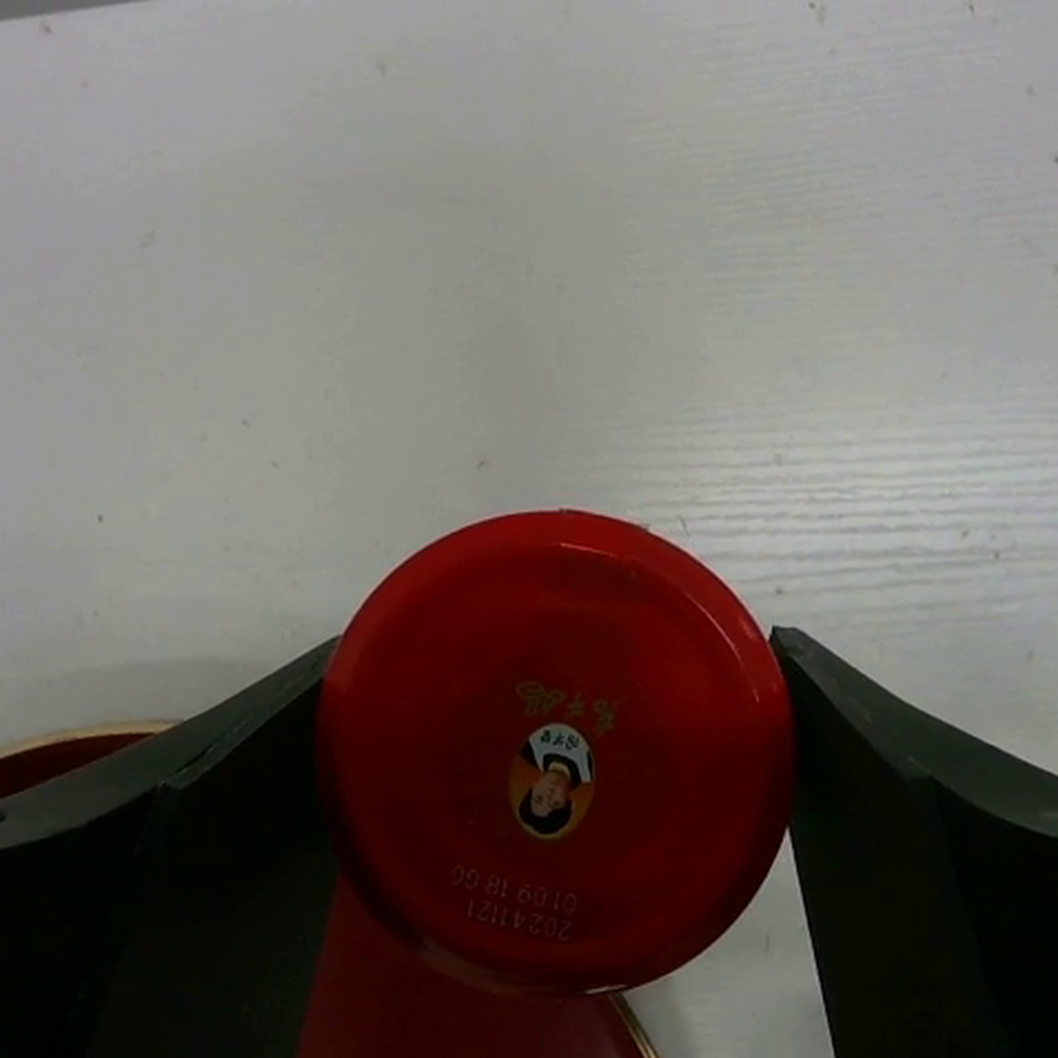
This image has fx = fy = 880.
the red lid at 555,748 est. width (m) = 0.06
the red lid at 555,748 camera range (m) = 0.11
